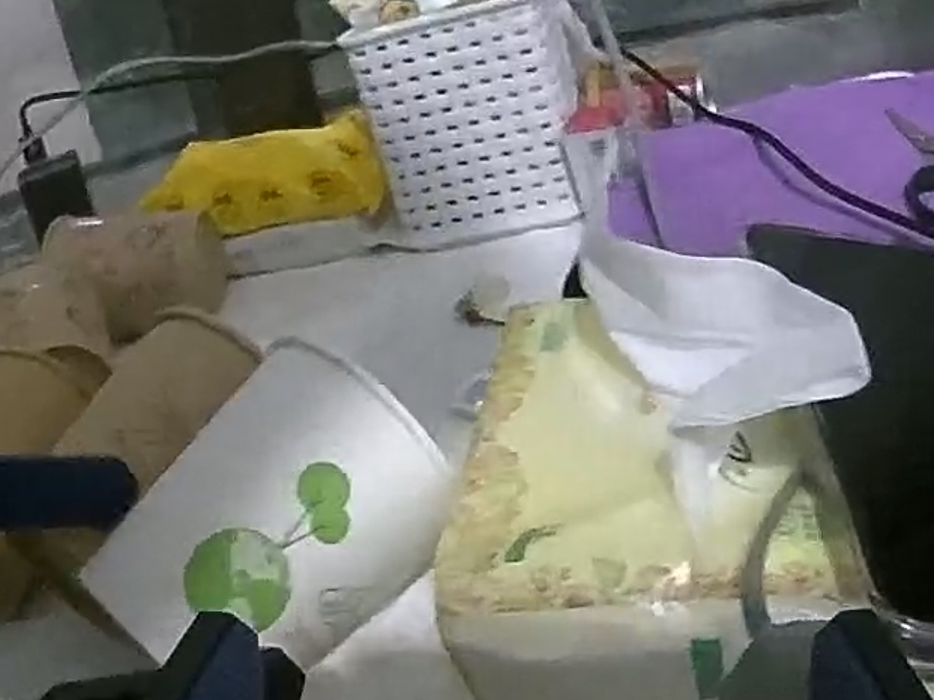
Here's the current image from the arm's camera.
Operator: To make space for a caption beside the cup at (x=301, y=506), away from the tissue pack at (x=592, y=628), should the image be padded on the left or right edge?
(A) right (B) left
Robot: (B)
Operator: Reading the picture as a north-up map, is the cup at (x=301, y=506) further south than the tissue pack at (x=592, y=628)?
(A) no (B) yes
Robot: (A)
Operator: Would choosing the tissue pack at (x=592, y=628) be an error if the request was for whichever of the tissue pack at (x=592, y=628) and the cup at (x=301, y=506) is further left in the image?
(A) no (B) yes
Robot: (B)
